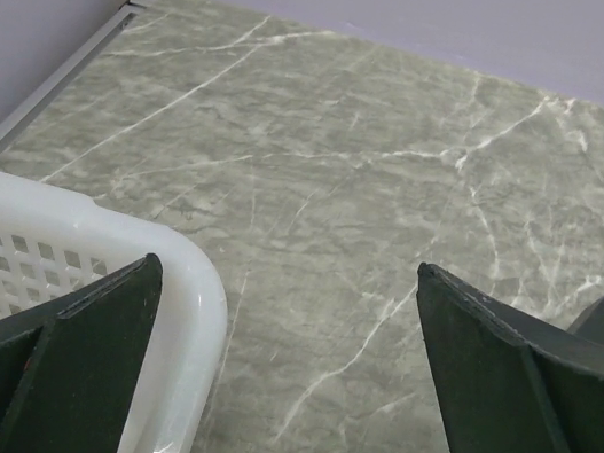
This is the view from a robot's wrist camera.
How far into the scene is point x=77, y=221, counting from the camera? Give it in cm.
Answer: 15.6 cm
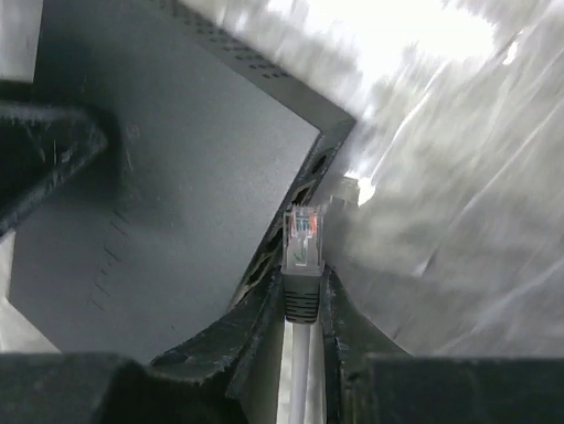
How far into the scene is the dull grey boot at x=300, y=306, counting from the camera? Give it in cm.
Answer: 14.1 cm
